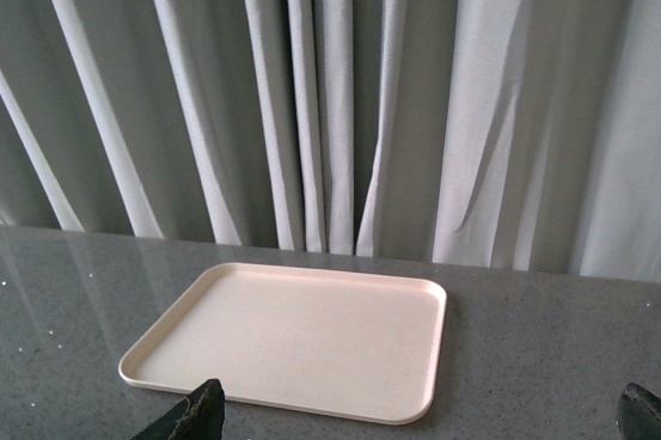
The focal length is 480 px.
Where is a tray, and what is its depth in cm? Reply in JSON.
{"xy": [341, 343], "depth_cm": 49.9}
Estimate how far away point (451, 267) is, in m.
0.635
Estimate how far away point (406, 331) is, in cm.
51.6
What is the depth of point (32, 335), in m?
0.517
